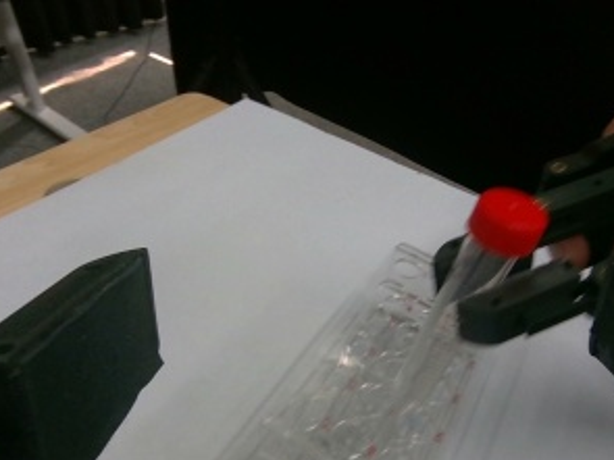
Prompt: Depth of the red cap at <510, 217> from the viewer?
A) 13 cm B) 22 cm
Response: A

Prompt: I'd like to know the width of the red cap at <510, 217>.
A) 2 cm B) 1 cm
Response: A

